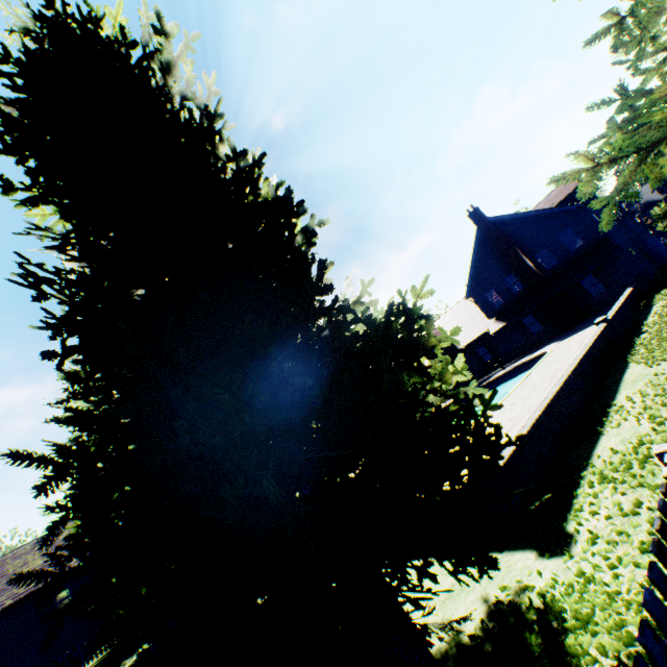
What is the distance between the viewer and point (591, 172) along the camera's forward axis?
2852 mm

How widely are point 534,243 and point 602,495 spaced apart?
25.9m

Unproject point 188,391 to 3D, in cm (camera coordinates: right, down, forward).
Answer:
(-122, 49, 280)

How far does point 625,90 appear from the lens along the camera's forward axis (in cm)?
220

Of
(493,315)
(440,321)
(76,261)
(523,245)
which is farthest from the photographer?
(440,321)

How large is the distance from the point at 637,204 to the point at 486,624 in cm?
9703

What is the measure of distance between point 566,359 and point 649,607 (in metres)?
16.8

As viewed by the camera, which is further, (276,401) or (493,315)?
(493,315)

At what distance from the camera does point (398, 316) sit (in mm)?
3811

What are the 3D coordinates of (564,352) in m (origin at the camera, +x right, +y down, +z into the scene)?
(12.03, 1.00, 17.38)

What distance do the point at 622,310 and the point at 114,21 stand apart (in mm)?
19401

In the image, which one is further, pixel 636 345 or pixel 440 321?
pixel 440 321

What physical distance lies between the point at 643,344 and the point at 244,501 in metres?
13.0

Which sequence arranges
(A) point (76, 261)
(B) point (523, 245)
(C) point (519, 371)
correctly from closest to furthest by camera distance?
(A) point (76, 261)
(C) point (519, 371)
(B) point (523, 245)

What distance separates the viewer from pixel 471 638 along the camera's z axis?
4012 mm

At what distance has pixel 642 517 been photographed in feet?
13.5

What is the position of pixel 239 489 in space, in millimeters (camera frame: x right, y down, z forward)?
(-624, 1030, 2205)

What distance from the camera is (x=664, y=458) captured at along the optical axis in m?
2.48

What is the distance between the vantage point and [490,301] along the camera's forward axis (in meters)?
29.7

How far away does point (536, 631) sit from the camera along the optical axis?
3.63 metres

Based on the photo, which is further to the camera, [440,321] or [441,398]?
[440,321]

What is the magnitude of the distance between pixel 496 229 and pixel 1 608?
155 feet

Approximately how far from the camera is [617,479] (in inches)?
200
